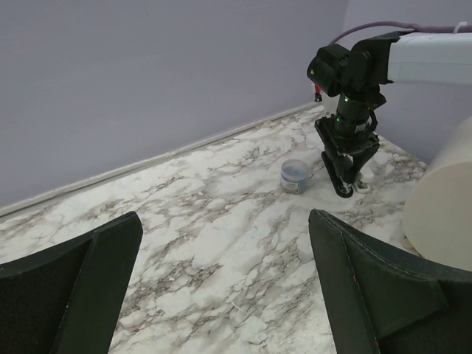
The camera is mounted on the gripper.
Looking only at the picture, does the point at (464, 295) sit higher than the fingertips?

No

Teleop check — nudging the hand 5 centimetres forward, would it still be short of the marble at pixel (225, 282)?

Yes

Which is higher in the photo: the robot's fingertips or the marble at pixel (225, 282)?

The robot's fingertips

